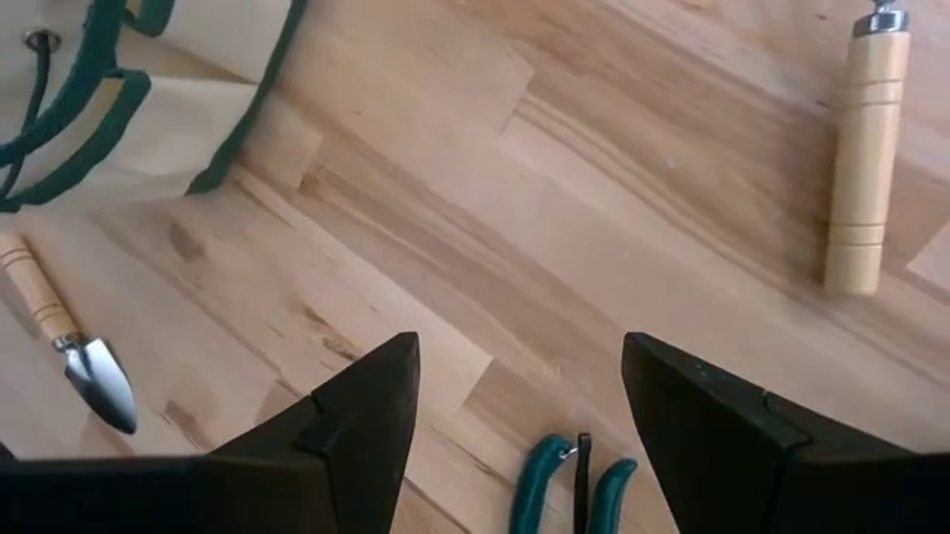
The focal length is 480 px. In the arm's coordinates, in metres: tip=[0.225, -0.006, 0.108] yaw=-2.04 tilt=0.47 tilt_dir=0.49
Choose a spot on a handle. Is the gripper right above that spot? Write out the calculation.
Handle: pixel (879, 51)
Where the gripper would land: (609, 283)
Offset right in the image: about 0.091 m
Offset up in the image: about 0.088 m
Image right, in the arm's axes = (cos(yaw), sin(yaw)) = (cos(-2.04), sin(-2.04)) = (-0.452, -0.892)
Image up, in the arm's axes = (-sin(yaw), cos(yaw)) = (0.892, -0.452)
Move = offset right * image right + offset up * image up = 0.091 * (-0.452, -0.892) + 0.088 * (0.892, -0.452) = (0.037, -0.121) m
Goal = tip + move = (0.225, -0.006) + (0.037, -0.121) = (0.262, -0.127) m
Distance to move = sqrt(0.037^2 + (-0.121)^2) = 0.127 m
Lined up (within 0.02 m)? 0.127 >= 0.02, so no
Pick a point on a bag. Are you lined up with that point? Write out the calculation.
Bag: pixel (137, 76)
Where the gripper would land: (609, 283)
Offset right in the image: about -0.162 m
Offset up in the image: about 0.081 m
Image right, in the arm's axes = (cos(yaw), sin(yaw)) = (cos(-2.04), sin(-2.04)) = (-0.452, -0.892)
Image up, in the arm's axes = (-sin(yaw), cos(yaw)) = (0.892, -0.452)
Move = offset right * image right + offset up * image up = -0.162 * (-0.452, -0.892) + 0.081 * (0.892, -0.452) = (0.145, 0.108) m
Goal = tip + move = (0.225, -0.006) + (0.145, 0.108) = (0.370, 0.102) m
Distance to move = sqrt(0.145^2 + 0.108^2) = 0.181 m
Lined up (within 0.02 m)? 0.181 >= 0.02, so no
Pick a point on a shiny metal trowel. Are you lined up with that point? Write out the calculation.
Shiny metal trowel: pixel (97, 377)
Where the gripper would land: (609, 283)
Offset right in the image: about -0.346 m
Offset up in the image: about -0.085 m
Image right, in the arm's axes = (cos(yaw), sin(yaw)) = (cos(-2.04), sin(-2.04)) = (-0.452, -0.892)
Image up, in the arm's axes = (-sin(yaw), cos(yaw)) = (0.892, -0.452)
Move = offset right * image right + offset up * image up = -0.346 * (-0.452, -0.892) + (-0.085) * (0.892, -0.452) = (0.081, 0.347) m
Goal = tip + move = (0.225, -0.006) + (0.081, 0.347) = (0.306, 0.341) m
Distance to move = sqrt(0.081^2 + 0.347^2) = 0.356 m
Lined up (within 0.02 m)? 0.356 >= 0.02, so no
